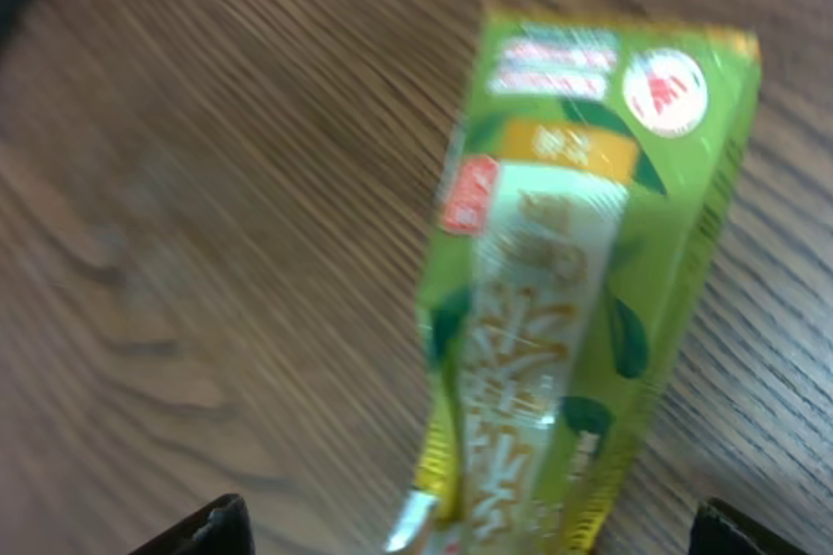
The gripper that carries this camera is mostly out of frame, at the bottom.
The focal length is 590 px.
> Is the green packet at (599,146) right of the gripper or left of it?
Right
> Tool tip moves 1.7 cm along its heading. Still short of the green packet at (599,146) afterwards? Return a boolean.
True
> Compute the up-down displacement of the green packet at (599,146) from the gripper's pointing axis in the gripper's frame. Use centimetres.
5.5 cm up
